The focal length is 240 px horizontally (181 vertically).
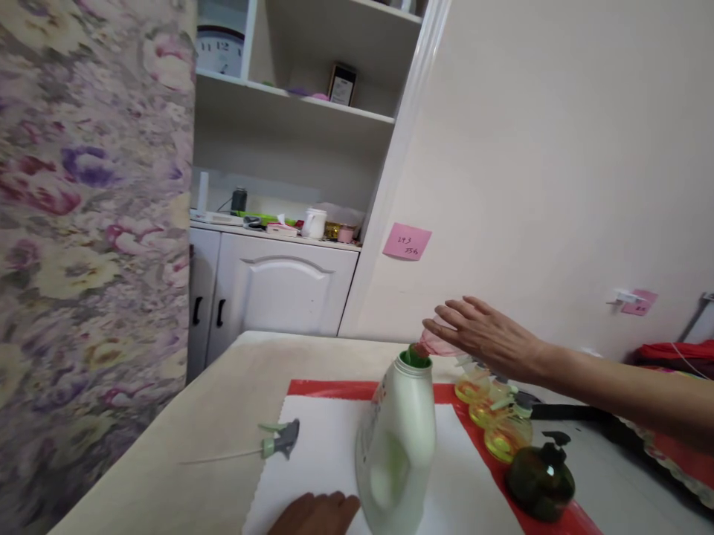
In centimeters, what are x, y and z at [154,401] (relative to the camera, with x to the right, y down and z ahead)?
(-41.0, 36.5, 55.1)

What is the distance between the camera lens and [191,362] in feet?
3.078

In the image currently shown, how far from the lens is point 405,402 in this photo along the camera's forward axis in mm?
350

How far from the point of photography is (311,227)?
32.50 inches

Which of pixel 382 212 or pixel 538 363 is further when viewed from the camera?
pixel 382 212

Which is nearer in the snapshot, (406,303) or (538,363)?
(538,363)

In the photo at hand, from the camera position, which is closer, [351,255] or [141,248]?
[141,248]

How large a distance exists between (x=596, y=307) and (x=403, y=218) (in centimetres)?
102.7

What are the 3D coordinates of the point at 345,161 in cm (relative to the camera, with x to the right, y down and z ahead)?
(-4.6, -66.5, 114.3)

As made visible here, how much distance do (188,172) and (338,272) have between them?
0.504 metres

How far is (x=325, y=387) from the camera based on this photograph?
0.610 meters

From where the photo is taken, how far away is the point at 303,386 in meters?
0.604

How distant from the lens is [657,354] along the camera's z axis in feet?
3.076

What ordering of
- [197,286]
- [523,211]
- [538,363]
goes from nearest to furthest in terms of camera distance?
[538,363], [523,211], [197,286]

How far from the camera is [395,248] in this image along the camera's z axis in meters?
0.794

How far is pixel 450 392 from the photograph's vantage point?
2.113 ft

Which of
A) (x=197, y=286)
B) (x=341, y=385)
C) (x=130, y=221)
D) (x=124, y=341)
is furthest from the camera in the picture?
(x=197, y=286)

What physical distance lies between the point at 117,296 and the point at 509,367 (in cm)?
60.6

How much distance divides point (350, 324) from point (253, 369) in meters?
0.344

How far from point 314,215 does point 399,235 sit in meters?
0.290

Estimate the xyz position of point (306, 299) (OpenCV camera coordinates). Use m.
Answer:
(-0.167, 0.140, 0.849)

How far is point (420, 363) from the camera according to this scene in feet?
1.222

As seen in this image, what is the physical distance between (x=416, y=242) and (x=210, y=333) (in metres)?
0.814
